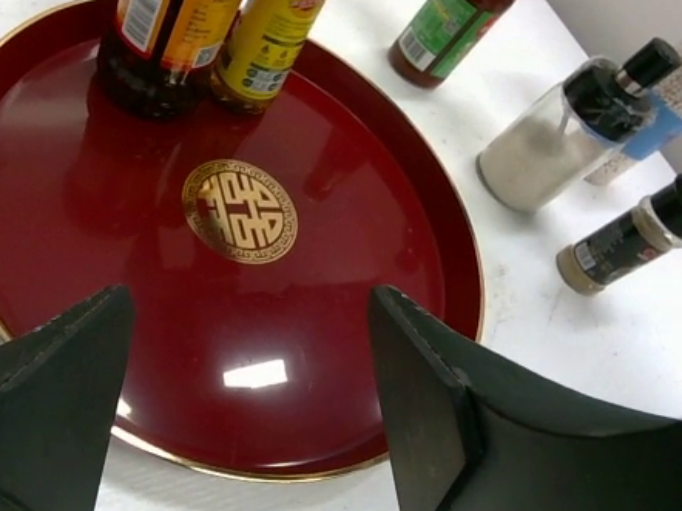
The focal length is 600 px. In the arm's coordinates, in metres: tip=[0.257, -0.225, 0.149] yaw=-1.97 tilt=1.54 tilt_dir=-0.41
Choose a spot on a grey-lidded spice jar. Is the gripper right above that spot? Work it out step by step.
Grey-lidded spice jar: pixel (670, 216)
Spot straight below the gripper: (129, 438)
Error right in the picture ≈ 0.307 m
Error up in the picture ≈ 0.164 m
Picture right, in the arm's axes = (cos(yaw), sin(yaw)) = (cos(-1.97), sin(-1.97)) = (-0.389, -0.921)
Picture up, in the arm's axes = (-sin(yaw), cos(yaw)) = (0.921, -0.389)
Move = error right · picture right + error up · picture up = 0.307 · (-0.389, -0.921) + 0.164 · (0.921, -0.389) = (0.032, -0.347) m
New position = tip + move = (0.257, -0.225) + (0.032, -0.347) = (0.289, -0.572) m
Length of the move = √(0.032² + (-0.347)²) = 0.348 m
Lined up (within 0.02 m)? 0.348 ≥ 0.02, so no
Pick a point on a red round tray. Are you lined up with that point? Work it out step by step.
Red round tray: pixel (252, 232)
Spot straight below the gripper: (129, 438)
Error right in the picture ≈ 0.054 m
Error up in the picture ≈ 0.128 m
Picture right, in the arm's axes = (cos(yaw), sin(yaw)) = (cos(-1.97), sin(-1.97)) = (-0.389, -0.921)
Picture up, in the arm's axes = (-sin(yaw), cos(yaw)) = (0.921, -0.389)
Move = error right · picture right + error up · picture up = 0.054 · (-0.389, -0.921) + 0.128 · (0.921, -0.389) = (0.097, -0.100) m
New position = tip + move = (0.257, -0.225) + (0.097, -0.100) = (0.354, -0.325) m
Length of the move = √(0.097² + (-0.100)²) = 0.139 m
Lined up (within 0.02 m)? 0.139 ≥ 0.02, so no
